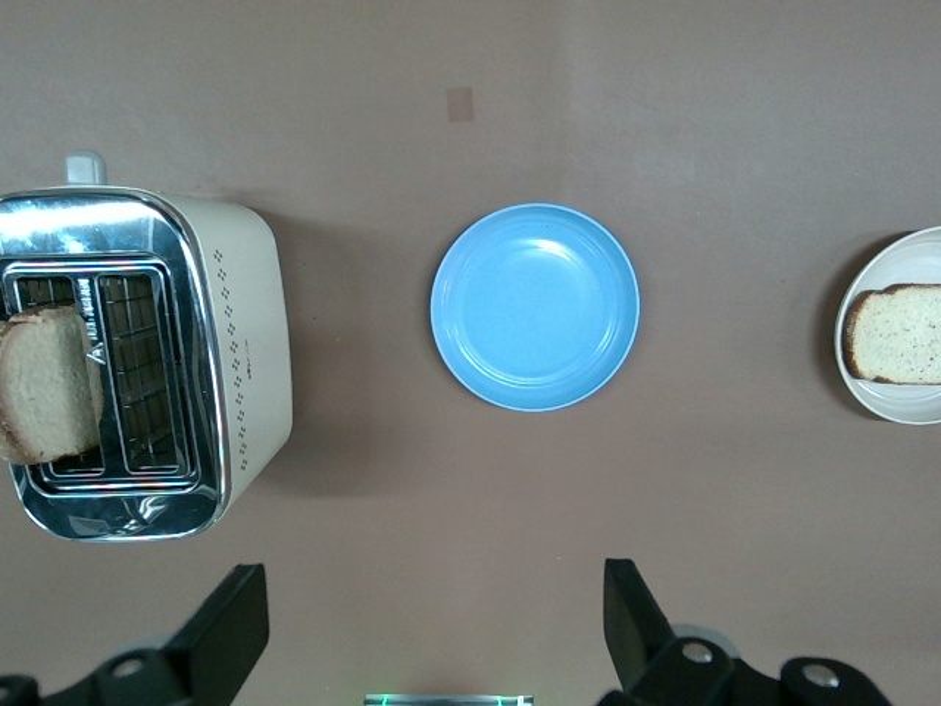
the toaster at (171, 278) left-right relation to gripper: left
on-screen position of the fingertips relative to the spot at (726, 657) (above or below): above
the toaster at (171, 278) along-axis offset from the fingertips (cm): 21.8
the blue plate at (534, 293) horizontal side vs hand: right
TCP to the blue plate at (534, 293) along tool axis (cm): 39.9
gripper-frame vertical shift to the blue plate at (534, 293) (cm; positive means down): -9.1
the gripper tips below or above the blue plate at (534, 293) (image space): below
